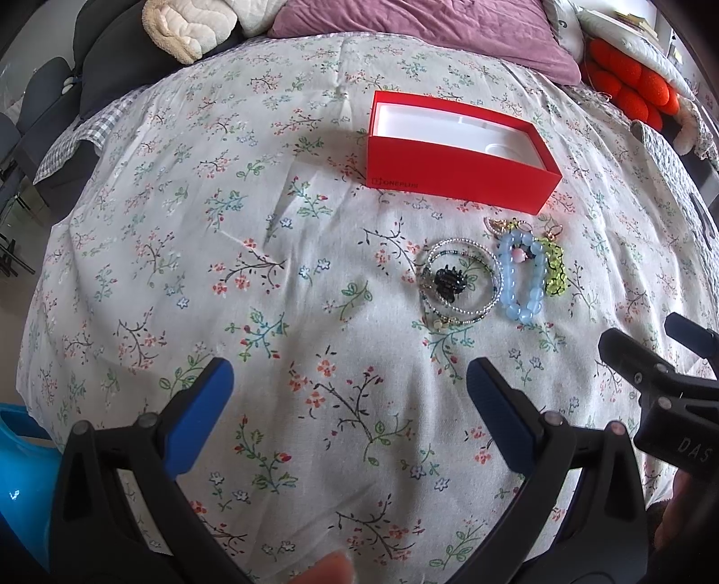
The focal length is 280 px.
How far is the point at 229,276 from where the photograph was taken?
192mm

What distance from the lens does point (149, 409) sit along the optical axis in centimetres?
13.7

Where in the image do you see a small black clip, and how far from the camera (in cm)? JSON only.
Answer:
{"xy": [444, 280], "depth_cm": 18.9}

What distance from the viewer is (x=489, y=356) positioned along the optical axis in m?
0.167

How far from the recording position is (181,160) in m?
0.279

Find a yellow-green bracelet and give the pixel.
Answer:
(555, 265)

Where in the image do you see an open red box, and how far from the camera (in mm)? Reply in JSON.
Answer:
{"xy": [454, 173], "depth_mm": 209}

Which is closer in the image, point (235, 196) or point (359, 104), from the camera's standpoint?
point (235, 196)

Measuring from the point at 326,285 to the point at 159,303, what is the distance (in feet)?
0.441

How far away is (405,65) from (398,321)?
0.395 meters

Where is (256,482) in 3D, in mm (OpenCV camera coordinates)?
(-53, 117, 125)

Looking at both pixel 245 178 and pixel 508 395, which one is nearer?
pixel 508 395

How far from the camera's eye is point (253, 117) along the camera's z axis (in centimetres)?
29.5

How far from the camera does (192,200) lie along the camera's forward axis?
0.784 feet

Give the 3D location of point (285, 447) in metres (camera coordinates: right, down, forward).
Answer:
(-0.036, 0.095, 0.136)

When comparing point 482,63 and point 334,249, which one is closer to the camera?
point 334,249

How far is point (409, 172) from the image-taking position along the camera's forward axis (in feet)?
0.717

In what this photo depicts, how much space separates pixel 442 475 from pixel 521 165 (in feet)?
0.772

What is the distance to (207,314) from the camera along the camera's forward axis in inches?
7.00

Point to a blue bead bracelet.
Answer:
(521, 274)

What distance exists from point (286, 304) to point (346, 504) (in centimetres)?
13.8
